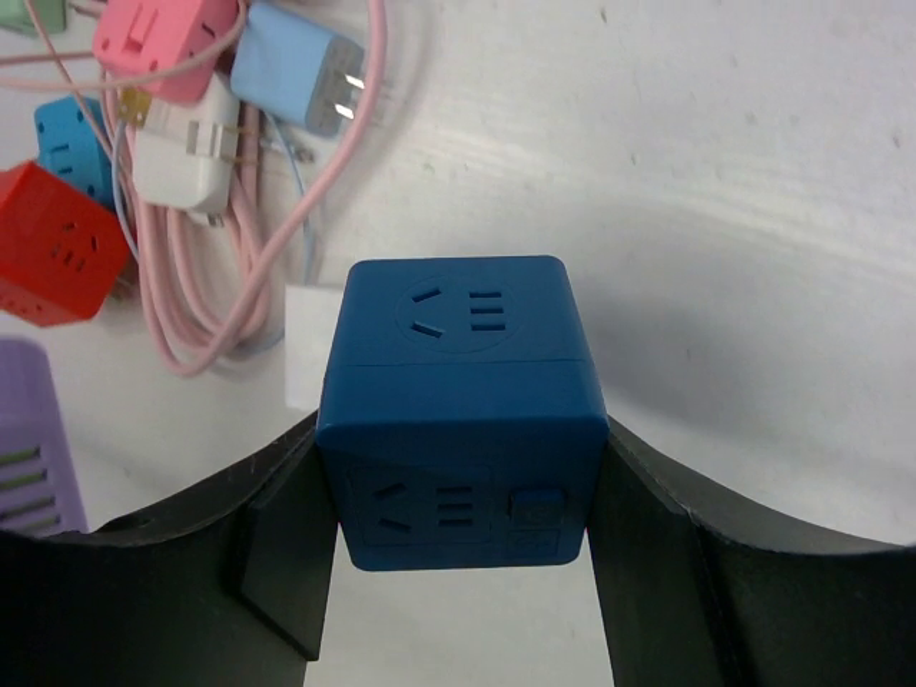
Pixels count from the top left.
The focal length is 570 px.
Q: Horizontal direction for moving the white plug at (186, 146) to the blue cube at (463, 435)? (left/right)
Return JSON.
A: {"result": "right"}
Q: Is the width of the blue cube at (463, 435) too great for fingers that open to 10 cm? Return JSON.
A: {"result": false}
Q: Considering the location of the red plug at (62, 242), what displacement along the camera's left/right, up/down and forward/back would the blue cube at (463, 435) need to reach it? Measure in centimeters. Positive means right and up and forward. Return JSON.
A: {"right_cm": -20.2, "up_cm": 7.1, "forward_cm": 16.6}
Q: Measured from the camera, is the red plug at (62, 242) closer or farther than the purple socket strip at (39, 493)? Return JSON.
A: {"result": "farther"}
Q: With respect to the picture, does the purple socket strip at (39, 493) head down or up to reach the white plug at (186, 146)? Return JSON.
A: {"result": "up"}
Q: Look at the purple socket strip at (39, 493). Is the white plug at (186, 146) farther from the camera than that, or closer? Return JSON.
A: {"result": "farther"}
Q: Toward which side of the frame must the purple socket strip at (39, 493) be moved to get to the blue cube at (463, 435)? Say left or right. Return JSON.
A: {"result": "right"}
